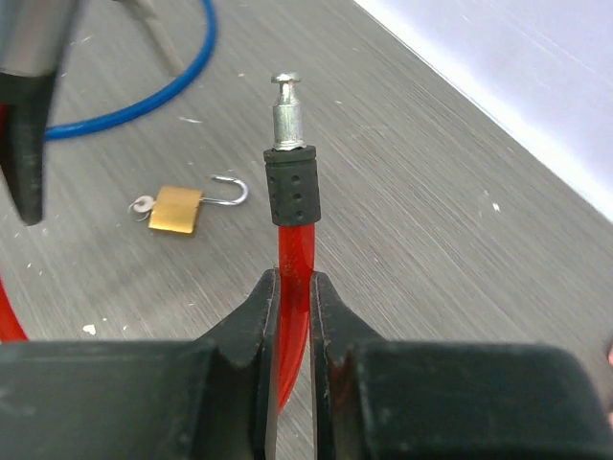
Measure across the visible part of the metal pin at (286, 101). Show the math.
Physical span ~ 2.6 cm
Edge pixels: (286, 73), (288, 149)
Span in the image = sqrt((288 - 286)**2 + (149 - 73)**2) = 76 px
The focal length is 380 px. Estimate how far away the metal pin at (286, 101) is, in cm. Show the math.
Depth = focal length * physical span / span in the image = 380 * 2.6 / 76 = 13.0 cm
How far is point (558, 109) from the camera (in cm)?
44.0
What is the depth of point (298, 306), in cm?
13.3
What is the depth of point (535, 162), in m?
0.458
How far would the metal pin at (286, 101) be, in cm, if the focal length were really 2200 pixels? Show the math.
Depth = focal length * physical span / span in the image = 2200 * 2.6 / 76 = 75.3 cm
